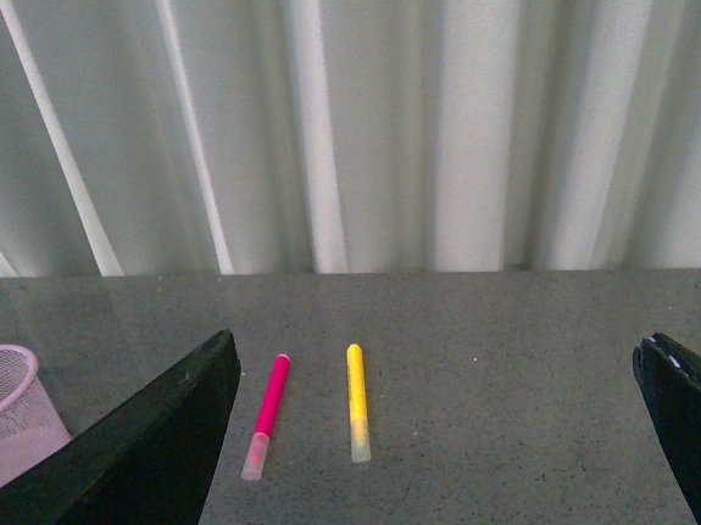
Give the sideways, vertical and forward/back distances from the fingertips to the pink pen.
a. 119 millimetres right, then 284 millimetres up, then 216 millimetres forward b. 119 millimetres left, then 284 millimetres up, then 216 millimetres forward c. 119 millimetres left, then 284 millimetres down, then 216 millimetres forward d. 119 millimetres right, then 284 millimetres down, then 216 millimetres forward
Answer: c
